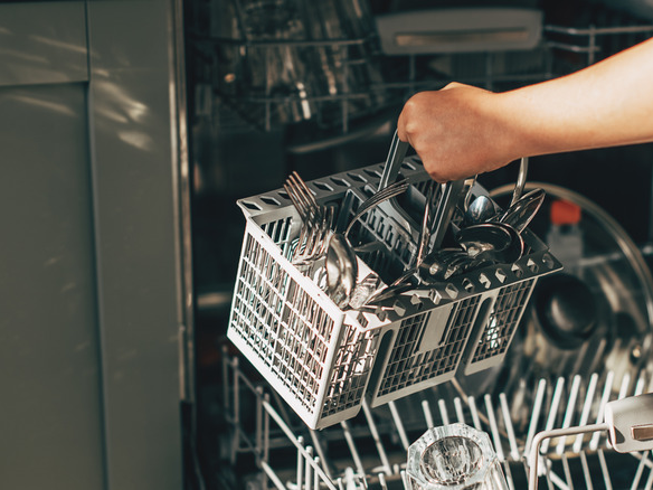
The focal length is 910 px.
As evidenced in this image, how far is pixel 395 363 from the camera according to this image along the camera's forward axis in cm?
84

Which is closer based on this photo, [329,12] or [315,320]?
[315,320]

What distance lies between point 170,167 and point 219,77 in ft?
0.62

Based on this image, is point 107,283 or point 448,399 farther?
point 448,399

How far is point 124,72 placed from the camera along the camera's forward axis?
1.03 meters

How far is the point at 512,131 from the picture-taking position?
703mm

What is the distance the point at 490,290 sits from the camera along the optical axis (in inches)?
31.9

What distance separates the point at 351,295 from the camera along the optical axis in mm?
766

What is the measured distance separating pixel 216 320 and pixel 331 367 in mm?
681

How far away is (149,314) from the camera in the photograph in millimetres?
1113

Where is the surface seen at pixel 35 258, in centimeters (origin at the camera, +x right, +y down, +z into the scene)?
(-34, 2, 106)

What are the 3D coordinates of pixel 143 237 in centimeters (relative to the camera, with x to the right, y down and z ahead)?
(-22, -1, 109)

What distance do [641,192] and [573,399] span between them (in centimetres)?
59

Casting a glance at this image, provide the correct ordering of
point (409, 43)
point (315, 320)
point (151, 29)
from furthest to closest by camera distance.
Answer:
point (409, 43) → point (151, 29) → point (315, 320)

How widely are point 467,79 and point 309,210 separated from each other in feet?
1.82

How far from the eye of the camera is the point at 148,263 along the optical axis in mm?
1097

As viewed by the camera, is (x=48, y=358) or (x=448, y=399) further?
(x=448, y=399)

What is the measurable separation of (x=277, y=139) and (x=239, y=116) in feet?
0.51

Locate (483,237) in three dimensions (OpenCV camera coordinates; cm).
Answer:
(14, -1, 80)

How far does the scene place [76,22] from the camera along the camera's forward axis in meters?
1.00

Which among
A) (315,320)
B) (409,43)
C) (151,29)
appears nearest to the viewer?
(315,320)

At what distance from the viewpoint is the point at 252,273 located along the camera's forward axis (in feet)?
2.83

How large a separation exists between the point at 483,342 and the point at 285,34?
0.54 meters
